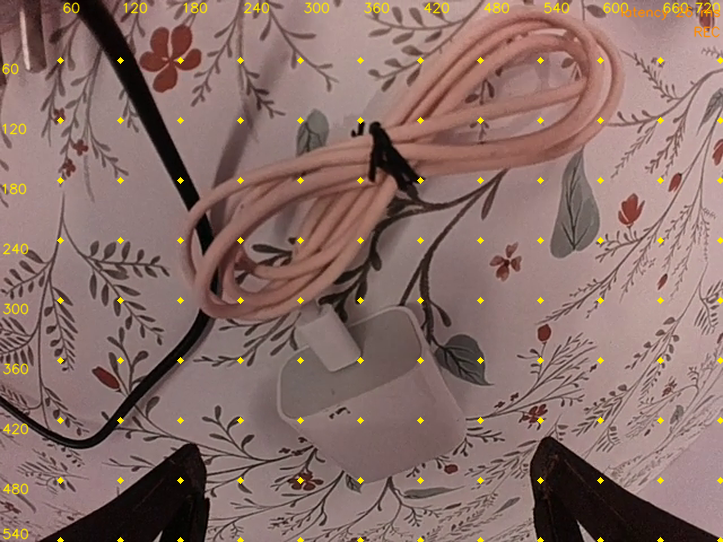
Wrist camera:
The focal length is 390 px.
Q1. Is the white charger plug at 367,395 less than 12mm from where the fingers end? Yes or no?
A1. no

